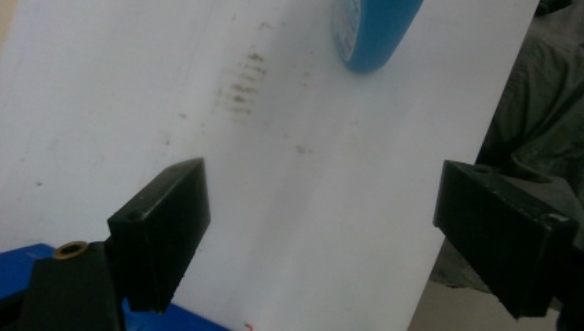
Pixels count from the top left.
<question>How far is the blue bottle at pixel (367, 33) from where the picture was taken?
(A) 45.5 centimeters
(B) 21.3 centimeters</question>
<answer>B</answer>
